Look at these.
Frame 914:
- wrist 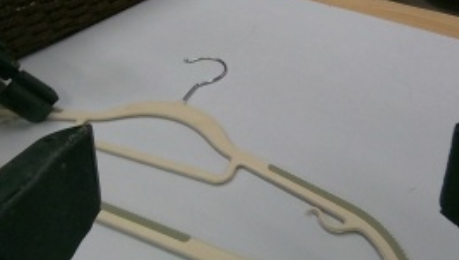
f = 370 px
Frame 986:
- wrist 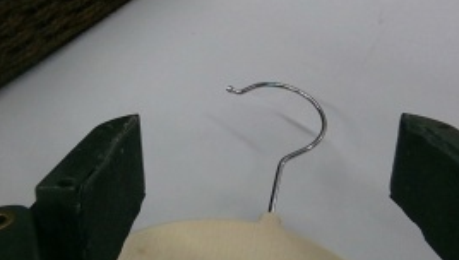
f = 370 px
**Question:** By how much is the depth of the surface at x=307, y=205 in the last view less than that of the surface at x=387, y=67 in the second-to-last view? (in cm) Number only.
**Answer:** 17.5

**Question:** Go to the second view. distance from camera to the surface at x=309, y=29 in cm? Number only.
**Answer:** 25.4

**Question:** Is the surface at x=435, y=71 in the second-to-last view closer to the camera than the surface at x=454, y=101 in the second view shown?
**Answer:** nope

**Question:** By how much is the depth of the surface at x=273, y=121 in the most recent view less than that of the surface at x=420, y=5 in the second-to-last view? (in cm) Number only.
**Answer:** 146.5

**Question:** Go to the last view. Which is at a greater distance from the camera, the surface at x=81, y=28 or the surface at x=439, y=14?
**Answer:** surface at x=81, y=28

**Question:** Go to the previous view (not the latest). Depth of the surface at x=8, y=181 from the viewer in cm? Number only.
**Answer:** 6.6

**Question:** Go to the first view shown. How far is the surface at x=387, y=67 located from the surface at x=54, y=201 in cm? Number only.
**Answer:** 35.1

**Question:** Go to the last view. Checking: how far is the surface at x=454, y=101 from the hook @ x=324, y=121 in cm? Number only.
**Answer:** 7.3

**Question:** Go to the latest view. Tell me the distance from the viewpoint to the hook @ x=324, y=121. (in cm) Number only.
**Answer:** 20.9

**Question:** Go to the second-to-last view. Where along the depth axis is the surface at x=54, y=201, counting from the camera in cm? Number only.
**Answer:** 7.2

